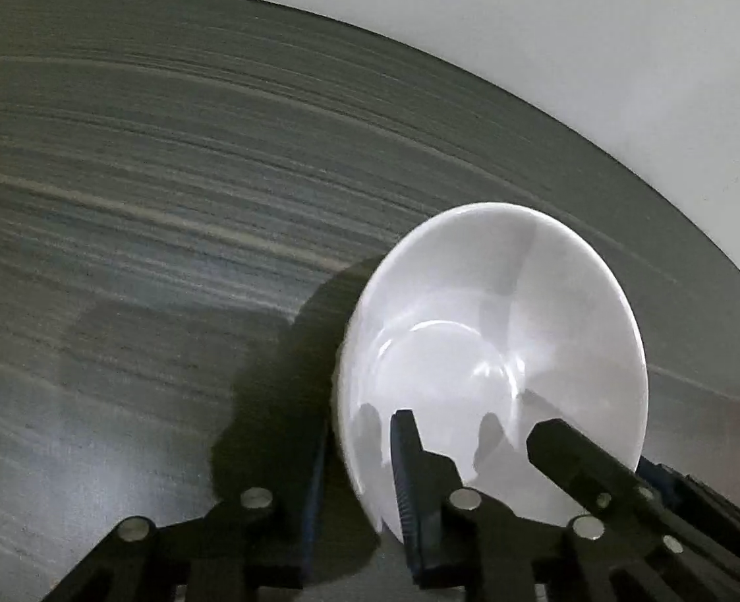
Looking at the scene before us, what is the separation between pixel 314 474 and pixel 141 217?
11.6 cm

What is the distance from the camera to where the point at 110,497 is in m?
0.112

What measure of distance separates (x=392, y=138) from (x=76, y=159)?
145 millimetres

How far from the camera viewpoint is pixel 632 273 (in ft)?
0.715

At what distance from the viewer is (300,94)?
0.171 metres

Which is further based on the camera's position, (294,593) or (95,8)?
(95,8)

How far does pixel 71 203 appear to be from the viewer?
12.9cm

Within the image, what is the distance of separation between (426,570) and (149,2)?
27.4cm

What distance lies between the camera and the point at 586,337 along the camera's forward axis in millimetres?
142

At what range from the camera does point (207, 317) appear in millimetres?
138

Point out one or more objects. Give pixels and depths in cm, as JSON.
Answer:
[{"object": "white bowl", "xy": [490, 345], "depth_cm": 15.6}, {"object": "dark table", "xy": [103, 226], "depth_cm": 13.2}]

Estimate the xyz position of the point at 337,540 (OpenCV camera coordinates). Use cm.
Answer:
(-1.2, 9.0, 13.4)

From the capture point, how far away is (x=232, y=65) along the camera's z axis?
0.164m

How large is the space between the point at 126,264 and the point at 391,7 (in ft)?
0.648

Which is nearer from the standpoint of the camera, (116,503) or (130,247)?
(116,503)

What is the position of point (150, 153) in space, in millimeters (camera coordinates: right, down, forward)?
(-91, -62, 143)

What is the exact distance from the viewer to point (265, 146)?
0.160m

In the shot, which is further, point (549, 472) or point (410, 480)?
point (549, 472)
